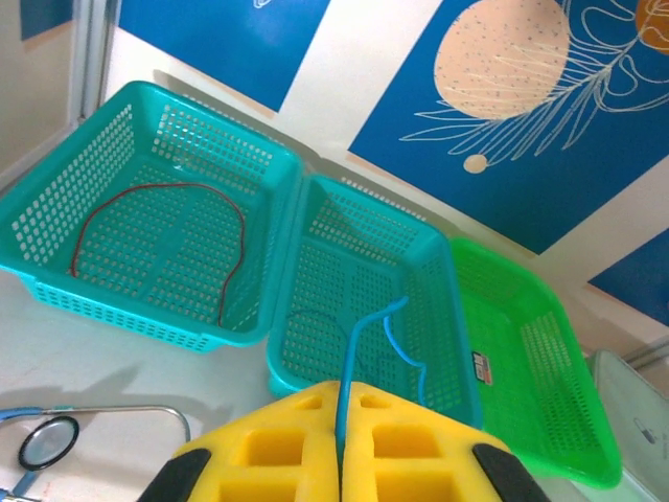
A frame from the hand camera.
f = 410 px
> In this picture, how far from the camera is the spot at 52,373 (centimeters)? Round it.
Roughly 39 cm
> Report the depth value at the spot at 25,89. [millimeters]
Roughly 508 mm
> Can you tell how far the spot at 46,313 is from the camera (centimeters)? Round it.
Roughly 42 cm
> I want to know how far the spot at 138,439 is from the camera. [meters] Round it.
Roughly 0.39 m
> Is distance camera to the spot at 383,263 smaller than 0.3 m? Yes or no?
No
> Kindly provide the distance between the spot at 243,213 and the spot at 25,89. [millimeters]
Roughly 311 mm
